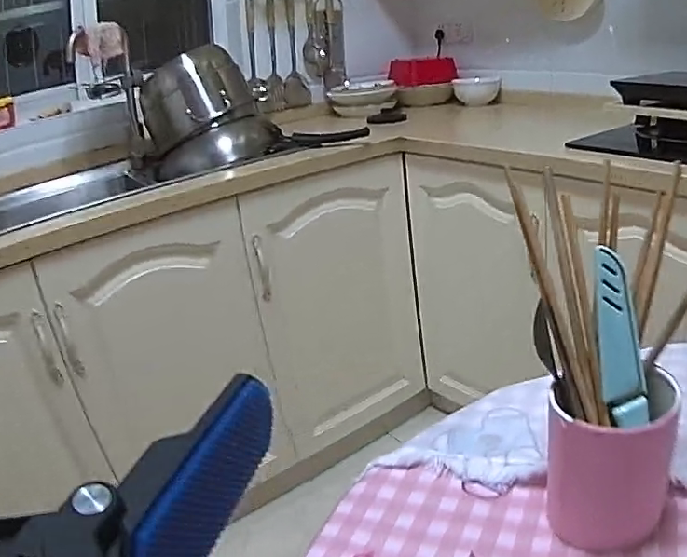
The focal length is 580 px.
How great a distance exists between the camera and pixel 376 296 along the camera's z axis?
4.632 ft

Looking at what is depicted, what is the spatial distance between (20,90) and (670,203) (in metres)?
1.616

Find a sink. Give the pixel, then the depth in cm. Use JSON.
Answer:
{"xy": [51, 196], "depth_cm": 124.2}

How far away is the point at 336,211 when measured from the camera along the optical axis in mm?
1270

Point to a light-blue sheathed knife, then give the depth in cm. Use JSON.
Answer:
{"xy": [617, 336], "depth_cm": 32.7}

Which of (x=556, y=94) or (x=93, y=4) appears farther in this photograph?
(x=556, y=94)

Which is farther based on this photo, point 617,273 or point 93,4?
point 93,4

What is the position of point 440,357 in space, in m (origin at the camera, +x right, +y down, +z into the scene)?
(0.251, 0.210, 1.502)

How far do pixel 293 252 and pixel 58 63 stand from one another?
2.995 ft

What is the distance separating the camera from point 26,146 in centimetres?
135.7

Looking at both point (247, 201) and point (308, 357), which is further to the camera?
point (308, 357)

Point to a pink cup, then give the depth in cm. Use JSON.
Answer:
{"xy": [611, 471], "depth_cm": 29.1}

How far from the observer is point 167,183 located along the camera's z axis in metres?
1.119

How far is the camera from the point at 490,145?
3.706 feet

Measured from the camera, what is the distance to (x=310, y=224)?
1243 millimetres

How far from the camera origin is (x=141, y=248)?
103.4 centimetres

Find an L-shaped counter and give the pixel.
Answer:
[481, 130]

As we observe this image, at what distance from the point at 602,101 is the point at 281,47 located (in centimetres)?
98.8

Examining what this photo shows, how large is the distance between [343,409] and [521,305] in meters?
0.535

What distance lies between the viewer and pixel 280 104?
5.674ft

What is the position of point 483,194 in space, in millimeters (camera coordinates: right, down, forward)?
(291, -177, 1169)
